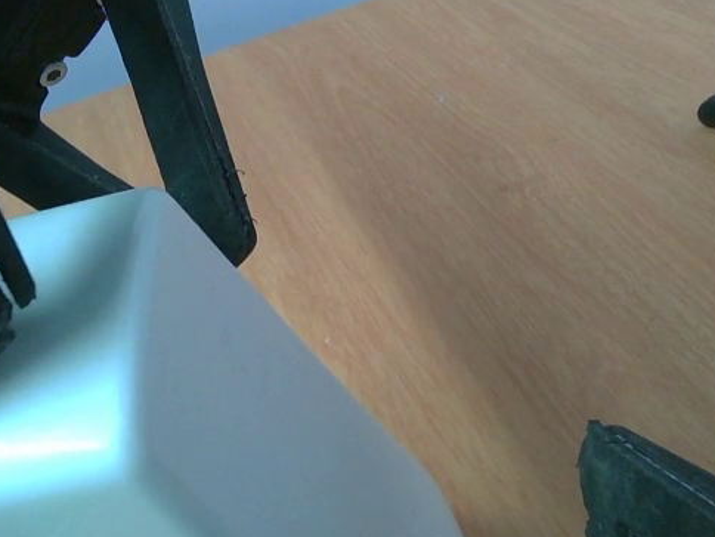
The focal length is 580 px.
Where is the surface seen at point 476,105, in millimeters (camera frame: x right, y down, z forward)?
(83, -115, 414)

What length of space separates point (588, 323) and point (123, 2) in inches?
9.83

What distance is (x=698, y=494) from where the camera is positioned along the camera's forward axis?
0.236ft

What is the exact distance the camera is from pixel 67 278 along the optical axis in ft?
0.19

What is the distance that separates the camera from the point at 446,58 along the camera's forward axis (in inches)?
18.33

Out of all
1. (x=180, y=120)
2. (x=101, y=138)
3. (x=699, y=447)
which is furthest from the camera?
(x=101, y=138)

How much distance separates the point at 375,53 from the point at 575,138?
191mm

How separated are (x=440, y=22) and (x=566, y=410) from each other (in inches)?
14.79

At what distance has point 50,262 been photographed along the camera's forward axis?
0.197 feet

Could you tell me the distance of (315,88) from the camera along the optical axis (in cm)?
46.2

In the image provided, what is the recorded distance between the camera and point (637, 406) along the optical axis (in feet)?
0.82

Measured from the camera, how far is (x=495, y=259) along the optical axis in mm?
315

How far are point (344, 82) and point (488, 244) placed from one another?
0.694 ft

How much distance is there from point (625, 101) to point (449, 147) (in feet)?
0.40

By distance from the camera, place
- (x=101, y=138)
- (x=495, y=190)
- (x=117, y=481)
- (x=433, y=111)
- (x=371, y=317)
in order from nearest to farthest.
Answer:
1. (x=117, y=481)
2. (x=371, y=317)
3. (x=495, y=190)
4. (x=433, y=111)
5. (x=101, y=138)

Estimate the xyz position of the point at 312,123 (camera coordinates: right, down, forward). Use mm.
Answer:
(-34, -108, 429)

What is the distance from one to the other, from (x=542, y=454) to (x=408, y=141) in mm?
227

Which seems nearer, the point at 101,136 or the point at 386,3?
the point at 101,136

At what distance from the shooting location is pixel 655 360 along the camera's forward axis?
26.4 centimetres

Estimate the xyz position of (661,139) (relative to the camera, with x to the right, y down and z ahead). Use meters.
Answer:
(0.183, -0.078, 0.364)

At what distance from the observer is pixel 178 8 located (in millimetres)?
95

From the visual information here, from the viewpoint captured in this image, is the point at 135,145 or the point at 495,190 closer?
the point at 495,190

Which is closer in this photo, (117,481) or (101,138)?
(117,481)
